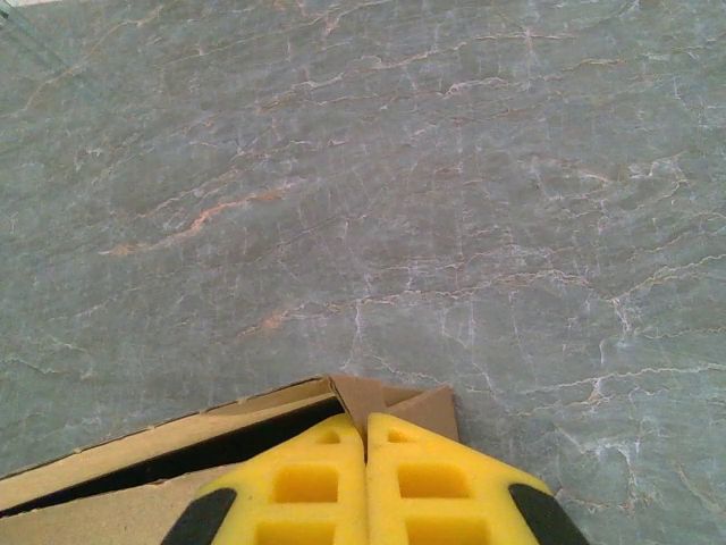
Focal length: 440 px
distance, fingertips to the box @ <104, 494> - 7.2 cm
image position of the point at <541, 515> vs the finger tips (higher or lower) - lower
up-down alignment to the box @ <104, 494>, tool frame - 2.7 cm down
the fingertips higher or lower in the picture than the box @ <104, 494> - higher
